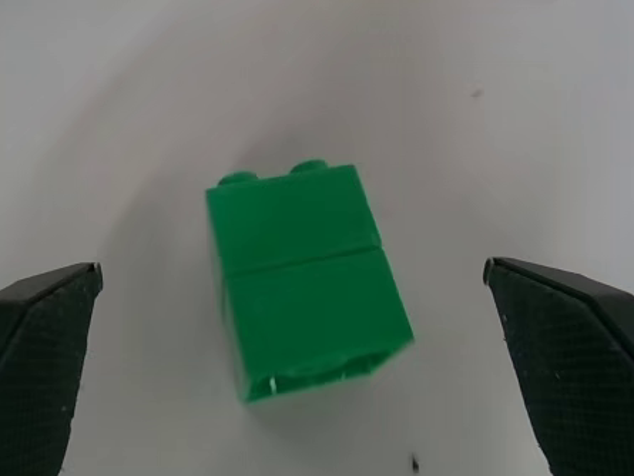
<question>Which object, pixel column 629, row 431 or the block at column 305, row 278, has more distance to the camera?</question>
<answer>The block at column 305, row 278</answer>
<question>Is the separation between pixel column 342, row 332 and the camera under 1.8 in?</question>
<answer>No</answer>
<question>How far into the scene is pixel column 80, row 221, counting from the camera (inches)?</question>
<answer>5.3 in</answer>
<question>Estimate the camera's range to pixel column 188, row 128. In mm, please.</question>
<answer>150 mm</answer>
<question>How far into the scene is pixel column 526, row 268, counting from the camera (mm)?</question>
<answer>96 mm</answer>
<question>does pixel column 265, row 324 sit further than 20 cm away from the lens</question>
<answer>No</answer>
